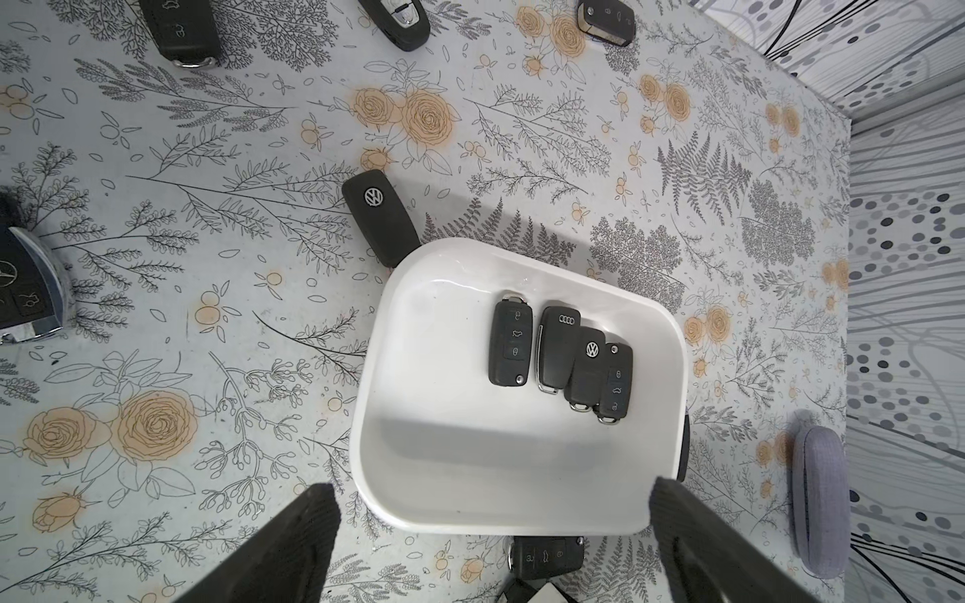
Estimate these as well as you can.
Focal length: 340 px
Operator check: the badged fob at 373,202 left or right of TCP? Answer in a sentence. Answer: In this image, the badged fob at 373,202 sits on the gripper's left.
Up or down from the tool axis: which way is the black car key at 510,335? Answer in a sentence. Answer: In the tool frame, pointing straight at the black car key at 510,335 requires the gripper to move down.
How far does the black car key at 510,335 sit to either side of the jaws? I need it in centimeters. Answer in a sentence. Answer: I need to move sideways to line up with the black car key at 510,335, and the move is 1.8 centimeters right.
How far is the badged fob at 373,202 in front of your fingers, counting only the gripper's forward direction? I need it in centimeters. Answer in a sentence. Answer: To be level with the badged fob at 373,202, the gripper must still advance 18.1 centimeters.
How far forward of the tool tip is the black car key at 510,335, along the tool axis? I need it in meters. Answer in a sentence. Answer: The gripper's remaining advance to be level with the black car key at 510,335 is 0.167 meters.
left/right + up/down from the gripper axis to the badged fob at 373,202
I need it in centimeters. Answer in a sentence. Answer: The alignment correction needed for the badged fob at 373,202 in gripper coordinates is 8.0 centimeters left and 4.0 centimeters up.
